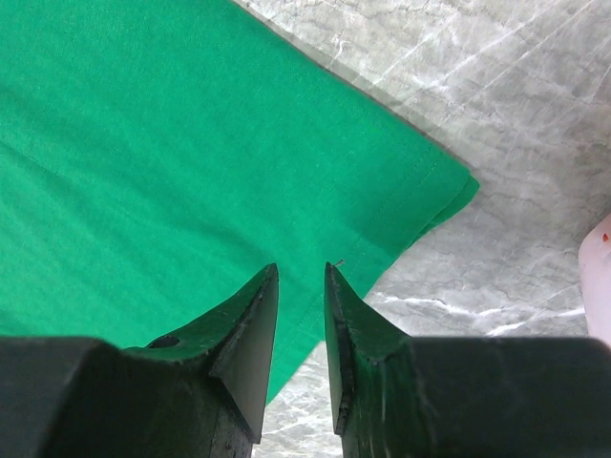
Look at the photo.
the green cloth at pixel 181,155 L/R of the gripper:
left
the green cloth at pixel 181,155 depth along approach from fingertips (centimeters):
6.7
